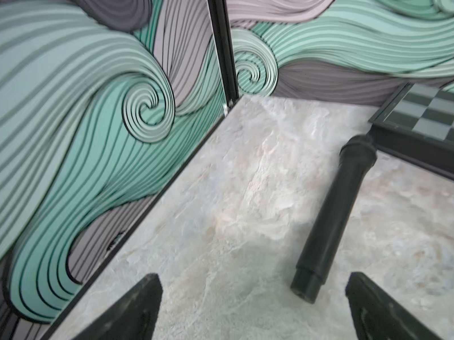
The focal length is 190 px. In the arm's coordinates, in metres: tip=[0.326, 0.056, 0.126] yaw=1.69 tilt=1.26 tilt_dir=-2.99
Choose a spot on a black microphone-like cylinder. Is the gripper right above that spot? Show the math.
Black microphone-like cylinder: at (335, 215)
Going straight down, the gripper lands at: (265, 328)
Error right in the picture ≈ 0.088 m
Error up in the picture ≈ 0.094 m
Picture right, in the arm's axes = (cos(yaw), sin(yaw)) = (cos(1.69), sin(1.69)) = (-0.119, 0.993)
Picture up, in the arm's axes = (-sin(yaw), cos(yaw)) = (-0.993, -0.119)
Move = error right * picture right + error up * picture up = 0.088 * (-0.119, 0.993) + 0.094 * (-0.993, -0.119) = (-0.104, 0.076) m
Goal = tip + move = (0.326, 0.056) + (-0.104, 0.076) = (0.222, 0.132) m
Length of the move = sqrt((-0.104)^2 + 0.076^2) = 0.129 m
Lined up (within 0.02 m)? 0.129 >= 0.02, so no
